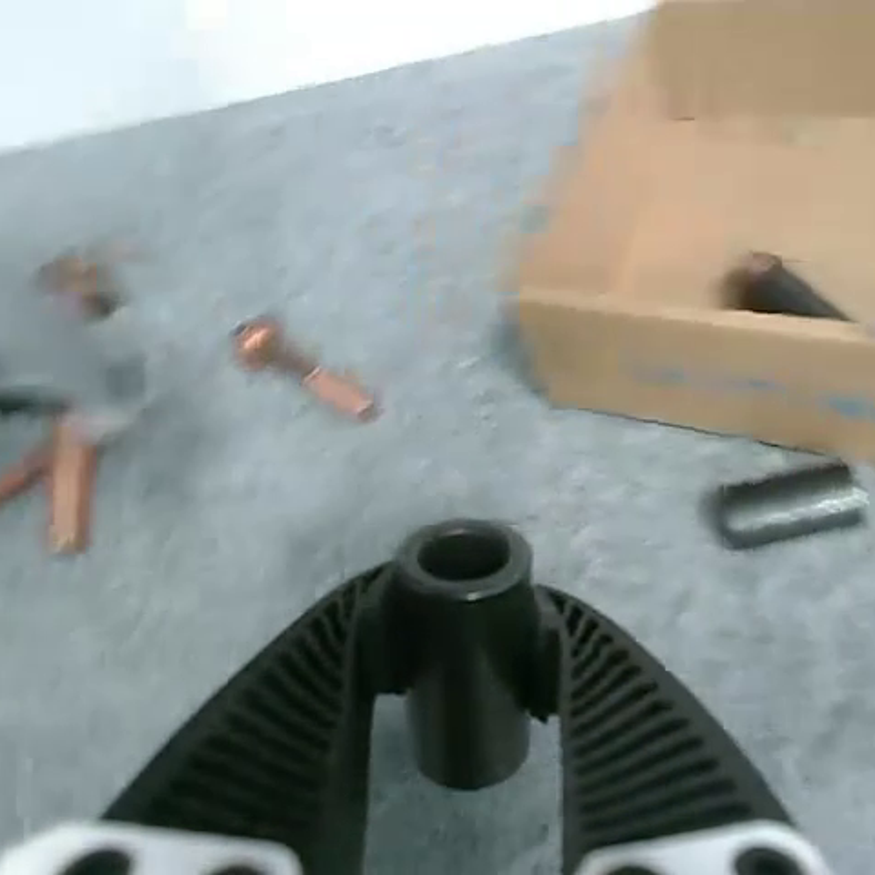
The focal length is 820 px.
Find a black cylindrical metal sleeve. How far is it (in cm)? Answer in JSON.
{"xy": [801, 502], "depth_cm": 21.7}
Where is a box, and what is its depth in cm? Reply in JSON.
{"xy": [801, 132], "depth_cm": 31.4}
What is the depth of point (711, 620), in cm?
22.1
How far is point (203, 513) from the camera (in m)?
0.304
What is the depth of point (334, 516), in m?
0.283
